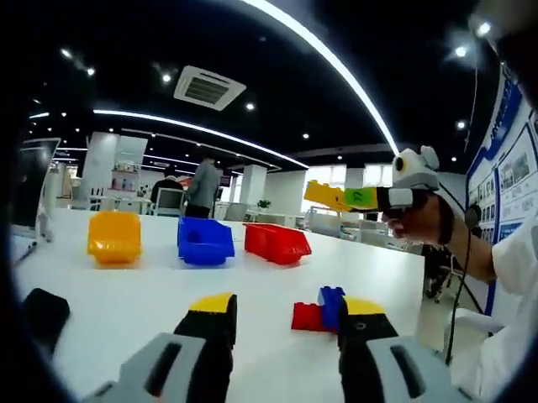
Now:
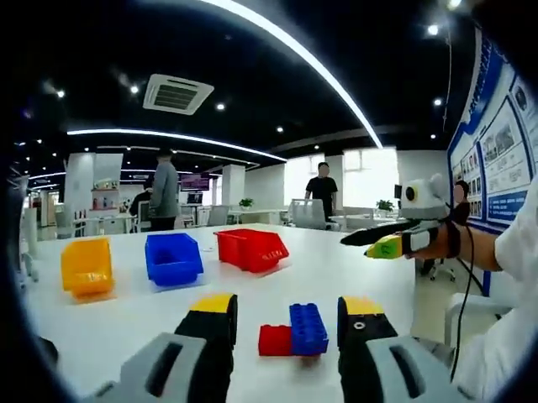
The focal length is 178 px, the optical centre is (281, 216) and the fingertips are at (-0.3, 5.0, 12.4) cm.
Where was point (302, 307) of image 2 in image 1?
[331, 290]
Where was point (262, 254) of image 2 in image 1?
[287, 249]
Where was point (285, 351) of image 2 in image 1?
[315, 326]
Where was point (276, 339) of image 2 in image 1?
[307, 315]
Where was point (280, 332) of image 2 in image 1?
[311, 309]
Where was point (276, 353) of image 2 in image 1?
[306, 327]
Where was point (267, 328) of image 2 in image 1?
[300, 305]
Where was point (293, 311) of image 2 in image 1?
[325, 292]
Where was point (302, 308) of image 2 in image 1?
[331, 290]
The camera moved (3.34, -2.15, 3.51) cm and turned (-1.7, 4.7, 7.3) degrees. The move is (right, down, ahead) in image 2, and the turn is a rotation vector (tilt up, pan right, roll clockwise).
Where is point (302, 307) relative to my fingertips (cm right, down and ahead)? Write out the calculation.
Match in image 1: (331, 290)
Lens distortion: too large to triangulate
Depth by eye ≈ 17.8 cm
Right of the camera ≈ 2.4 cm
Down from the camera ≈ 10.1 cm
From the fingertips = (right, down, depth) - fingertips = (2.4, 10.1, 17.8) - (-0.3, 5.0, 12.4) = (2.7, 5.1, 5.4) cm
Is that point where the fingertips would close? no
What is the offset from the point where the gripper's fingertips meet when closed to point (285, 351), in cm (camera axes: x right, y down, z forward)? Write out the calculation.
Match in image 1: (315, 326)
Lens distortion: too large to triangulate
Depth by eye ≈ 14.3 cm
Right of the camera ≈ 0.4 cm
Down from the camera ≈ 13.7 cm
From the fingertips = (right, down, depth) - fingertips = (0.4, 13.7, 14.3) - (-0.3, 5.0, 12.4) = (0.7, 8.7, 1.9) cm
Is that point where the fingertips would close? no
